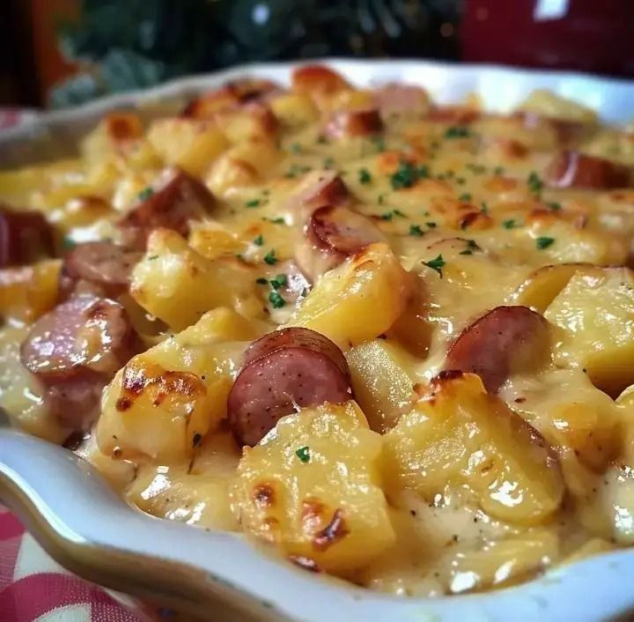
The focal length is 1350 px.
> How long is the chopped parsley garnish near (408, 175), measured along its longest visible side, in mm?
approx. 12 millimetres
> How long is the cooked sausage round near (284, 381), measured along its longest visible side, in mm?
approx. 28 millimetres
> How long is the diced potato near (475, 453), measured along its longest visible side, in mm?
approx. 37 millimetres
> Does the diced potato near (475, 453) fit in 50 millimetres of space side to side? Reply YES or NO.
YES
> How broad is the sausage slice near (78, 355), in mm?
approx. 31 millimetres
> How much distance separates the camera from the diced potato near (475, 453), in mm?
approx. 281 millimetres
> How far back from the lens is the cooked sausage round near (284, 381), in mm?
approx. 295 millimetres
